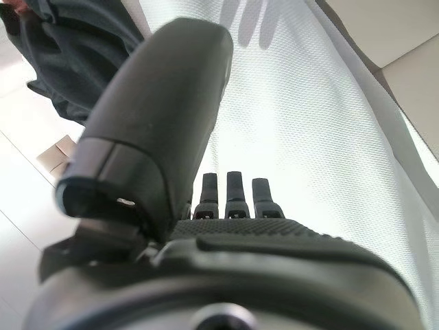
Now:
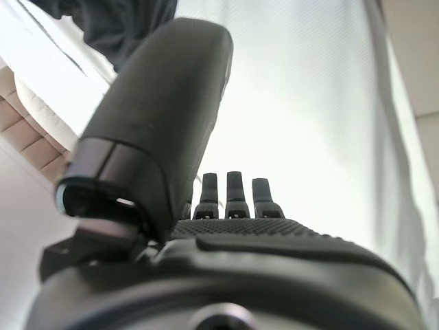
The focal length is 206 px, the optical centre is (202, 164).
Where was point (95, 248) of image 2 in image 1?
on the gripper
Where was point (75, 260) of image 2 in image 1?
on the gripper
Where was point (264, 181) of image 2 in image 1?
on the gripper
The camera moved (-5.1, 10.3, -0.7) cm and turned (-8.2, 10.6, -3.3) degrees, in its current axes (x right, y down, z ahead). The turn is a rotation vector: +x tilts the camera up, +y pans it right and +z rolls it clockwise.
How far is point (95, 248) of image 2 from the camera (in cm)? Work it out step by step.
Match in image 1: it moves with the camera, so can't triangulate
Depth by eye ≈ 4.6 cm
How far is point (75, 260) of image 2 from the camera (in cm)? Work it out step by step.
Match in image 1: it moves with the camera, so can't triangulate
Depth by eye ≈ 4.6 cm
